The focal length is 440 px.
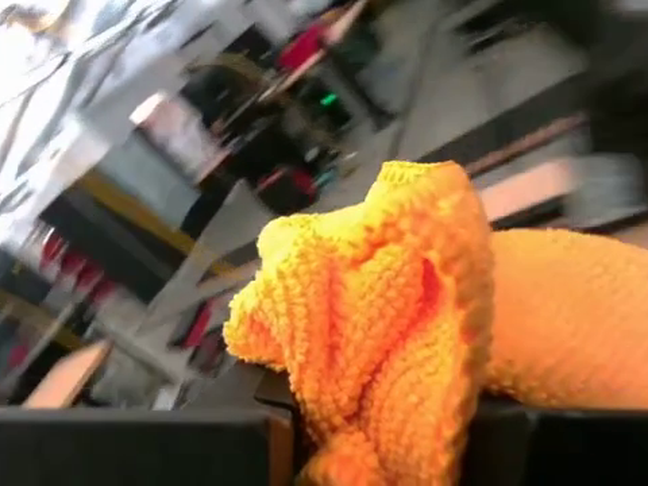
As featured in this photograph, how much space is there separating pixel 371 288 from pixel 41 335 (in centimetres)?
254.1

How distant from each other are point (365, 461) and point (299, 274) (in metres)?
0.030

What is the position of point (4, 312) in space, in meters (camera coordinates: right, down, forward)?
(-1.579, 0.344, 2.025)

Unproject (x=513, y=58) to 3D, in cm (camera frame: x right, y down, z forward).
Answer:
(119.4, -116.7, 285.8)

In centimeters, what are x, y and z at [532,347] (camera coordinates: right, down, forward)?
(3.4, 1.7, 7.5)

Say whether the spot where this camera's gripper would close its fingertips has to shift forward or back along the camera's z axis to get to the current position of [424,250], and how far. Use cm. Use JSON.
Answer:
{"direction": "back", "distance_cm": 4.0}

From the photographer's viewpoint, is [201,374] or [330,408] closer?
[330,408]

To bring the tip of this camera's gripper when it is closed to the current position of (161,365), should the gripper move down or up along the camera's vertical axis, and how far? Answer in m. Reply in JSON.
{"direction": "down", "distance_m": 0.741}

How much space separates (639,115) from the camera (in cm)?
38.2

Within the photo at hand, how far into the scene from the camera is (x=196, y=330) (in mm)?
2728

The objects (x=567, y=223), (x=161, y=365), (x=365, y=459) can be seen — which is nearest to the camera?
(x=365, y=459)

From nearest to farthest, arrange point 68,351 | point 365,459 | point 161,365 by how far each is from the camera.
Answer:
point 365,459
point 68,351
point 161,365

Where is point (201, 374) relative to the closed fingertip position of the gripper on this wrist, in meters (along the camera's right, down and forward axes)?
(-0.761, 0.796, 2.537)

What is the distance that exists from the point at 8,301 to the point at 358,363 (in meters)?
2.520

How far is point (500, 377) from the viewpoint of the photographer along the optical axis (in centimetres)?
7.3

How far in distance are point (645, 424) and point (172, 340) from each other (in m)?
2.955

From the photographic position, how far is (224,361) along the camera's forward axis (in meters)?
2.721

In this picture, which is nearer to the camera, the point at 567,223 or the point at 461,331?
the point at 461,331

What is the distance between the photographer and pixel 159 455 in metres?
0.034

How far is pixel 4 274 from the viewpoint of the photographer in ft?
6.762

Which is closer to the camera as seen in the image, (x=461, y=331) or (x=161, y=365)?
(x=461, y=331)

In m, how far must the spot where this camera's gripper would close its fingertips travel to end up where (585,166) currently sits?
0.491

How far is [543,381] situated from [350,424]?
0.032 metres

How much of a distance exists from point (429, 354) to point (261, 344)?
28mm

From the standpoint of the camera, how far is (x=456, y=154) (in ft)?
8.165

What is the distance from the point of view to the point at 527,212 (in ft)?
1.700

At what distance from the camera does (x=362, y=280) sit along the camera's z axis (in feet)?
0.232
